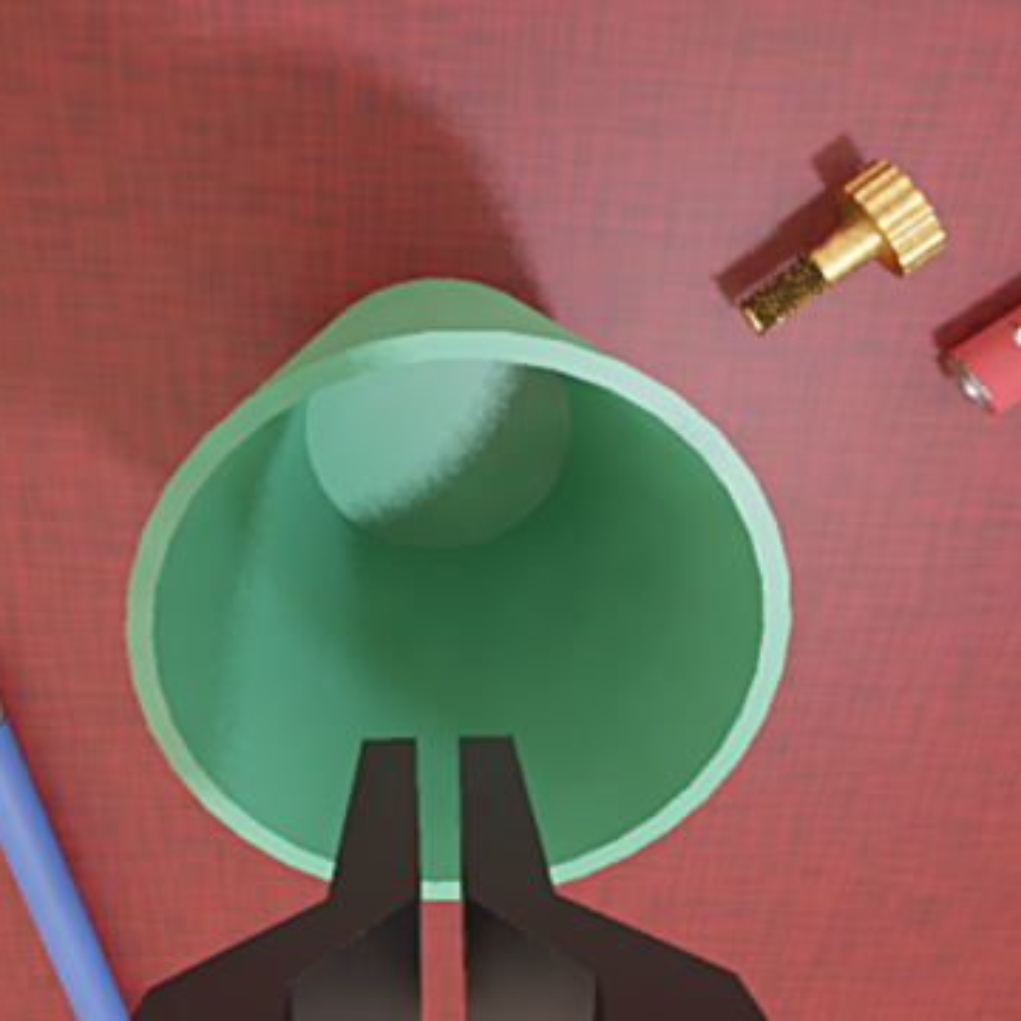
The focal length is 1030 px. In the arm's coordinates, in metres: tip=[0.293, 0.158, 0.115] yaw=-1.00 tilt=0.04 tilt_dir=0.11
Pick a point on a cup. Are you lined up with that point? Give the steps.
Cup: pixel (458, 585)
Where the gripper would land: (421, 463)
Error right in the image ≈ 0.006 m
Error up in the image ≈ -0.020 m
Image right, in the arm's axes = (cos(yaw), sin(yaw)) = (cos(-1.00), sin(-1.00)) = (0.540, -0.841)
Image up, in the arm's axes = (-sin(yaw), cos(yaw)) = (0.841, 0.540)
Move = error right × image right + error up × image up = 0.006 × (0.540, -0.841) + (-0.020) × (0.841, 0.540) = (-0.014, -0.016) m
New position = tip + move = (0.293, 0.158) + (-0.014, -0.016) = (0.279, 0.142) m
Distance to move = √((-0.014)² + (-0.016)²) = 0.021 m
Lined up (within 0.02 m)? 0.021 ≥ 0.02, so no
